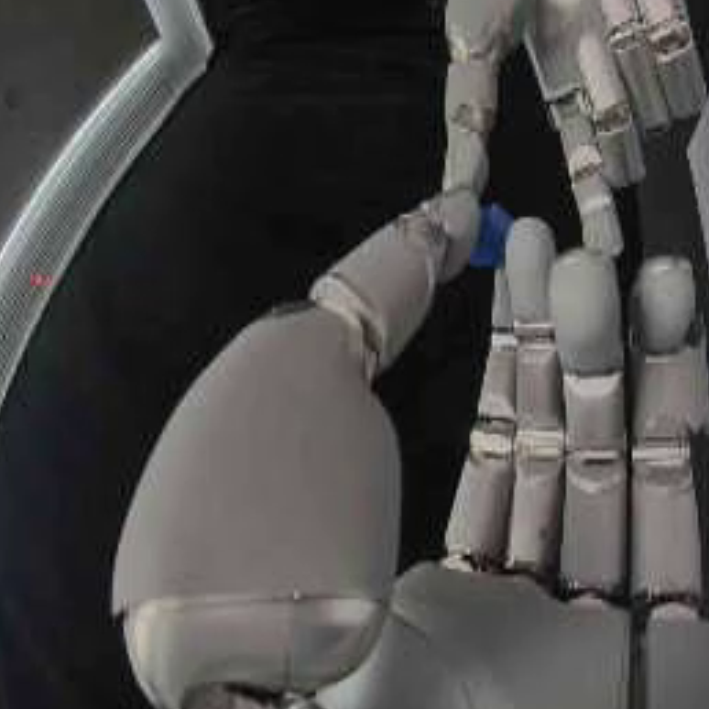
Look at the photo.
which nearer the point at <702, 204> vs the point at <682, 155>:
The point at <702, 204>.
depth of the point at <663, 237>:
0.333 m.
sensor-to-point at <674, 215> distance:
0.301 m.
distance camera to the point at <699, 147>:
0.225 m.
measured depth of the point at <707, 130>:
0.207 m.
